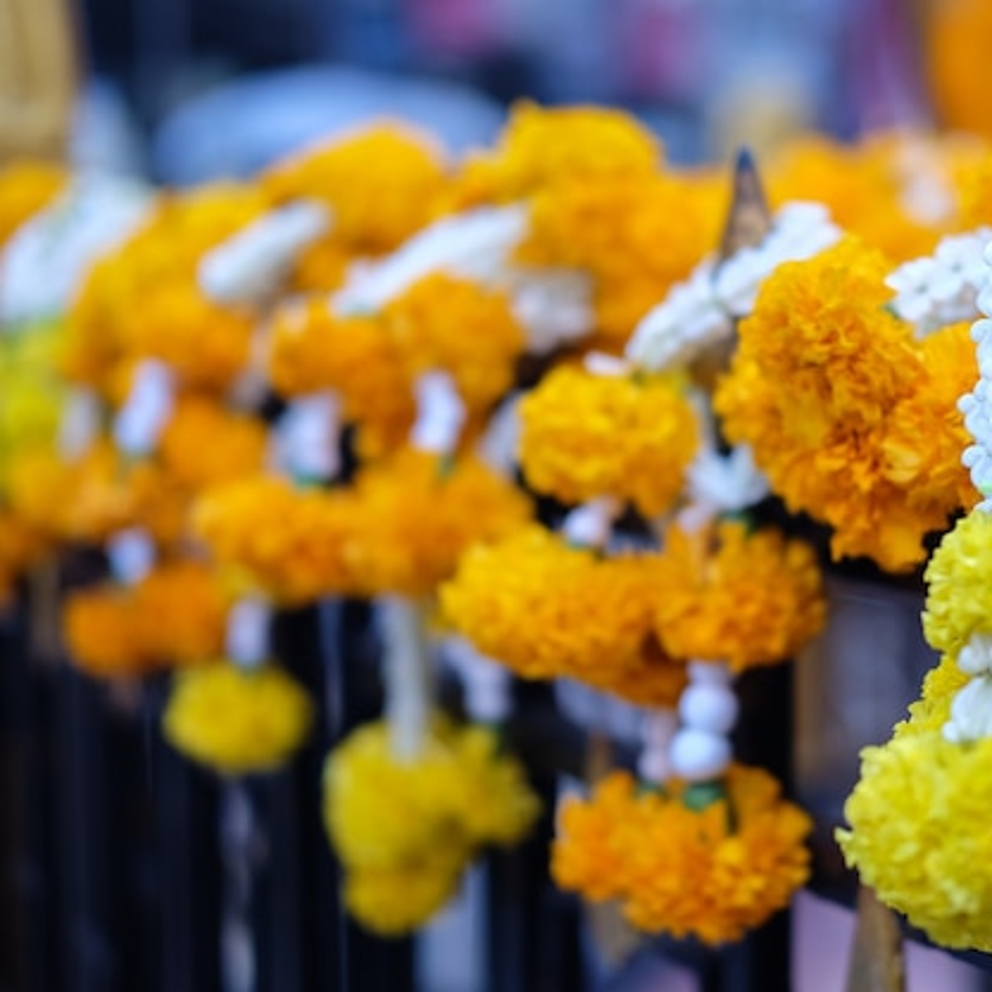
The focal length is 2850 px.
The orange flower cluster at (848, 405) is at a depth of 63.6 centimeters.
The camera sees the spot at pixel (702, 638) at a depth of 73.5 centimeters.
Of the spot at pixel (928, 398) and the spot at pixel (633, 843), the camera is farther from the spot at pixel (633, 843).
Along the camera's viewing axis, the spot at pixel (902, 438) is 63.6 centimeters out.
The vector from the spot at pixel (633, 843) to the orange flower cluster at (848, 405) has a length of 16.6 centimeters.
